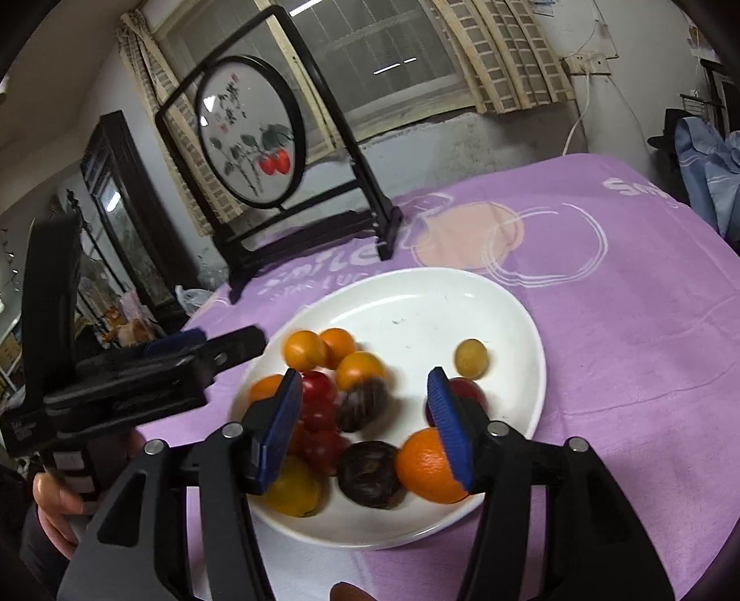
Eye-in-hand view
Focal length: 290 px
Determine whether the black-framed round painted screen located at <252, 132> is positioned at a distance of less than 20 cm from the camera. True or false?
False.
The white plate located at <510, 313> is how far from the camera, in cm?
19.1 cm.
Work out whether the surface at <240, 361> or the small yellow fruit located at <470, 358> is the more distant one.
The small yellow fruit located at <470, 358>.
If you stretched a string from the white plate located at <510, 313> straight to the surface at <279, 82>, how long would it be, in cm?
38.9 cm.
